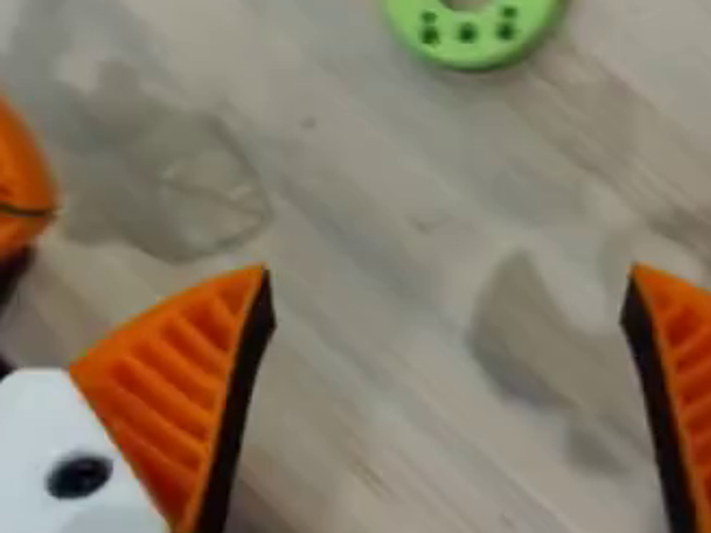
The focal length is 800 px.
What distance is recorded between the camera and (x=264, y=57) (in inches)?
17.78

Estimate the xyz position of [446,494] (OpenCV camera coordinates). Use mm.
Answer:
(50, 125, 432)

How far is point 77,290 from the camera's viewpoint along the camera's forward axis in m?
0.506

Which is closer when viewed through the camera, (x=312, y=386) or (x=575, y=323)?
(x=575, y=323)

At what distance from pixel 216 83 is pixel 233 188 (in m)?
0.060

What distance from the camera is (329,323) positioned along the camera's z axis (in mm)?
449

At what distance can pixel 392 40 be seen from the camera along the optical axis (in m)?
0.423

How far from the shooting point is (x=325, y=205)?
0.444 metres

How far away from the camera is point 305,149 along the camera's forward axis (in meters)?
0.446

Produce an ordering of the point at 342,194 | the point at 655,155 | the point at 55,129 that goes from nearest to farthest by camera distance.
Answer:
the point at 655,155
the point at 342,194
the point at 55,129

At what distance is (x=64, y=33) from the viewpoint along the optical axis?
1.636 ft

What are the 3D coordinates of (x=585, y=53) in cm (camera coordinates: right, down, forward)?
(11.5, -10.6, 38.7)

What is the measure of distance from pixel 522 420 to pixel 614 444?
48 millimetres

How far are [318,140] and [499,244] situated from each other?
116 mm

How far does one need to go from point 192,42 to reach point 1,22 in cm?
13.6

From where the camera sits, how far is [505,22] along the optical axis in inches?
15.09

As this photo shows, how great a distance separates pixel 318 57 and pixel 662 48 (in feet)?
0.593

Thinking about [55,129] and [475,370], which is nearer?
[475,370]

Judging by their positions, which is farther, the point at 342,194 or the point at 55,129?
the point at 55,129

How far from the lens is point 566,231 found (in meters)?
0.397

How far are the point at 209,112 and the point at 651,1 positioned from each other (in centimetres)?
24.7

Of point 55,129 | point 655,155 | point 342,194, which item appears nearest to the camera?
point 655,155

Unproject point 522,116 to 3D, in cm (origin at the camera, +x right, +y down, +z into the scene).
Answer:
(8.6, -7.7, 40.1)
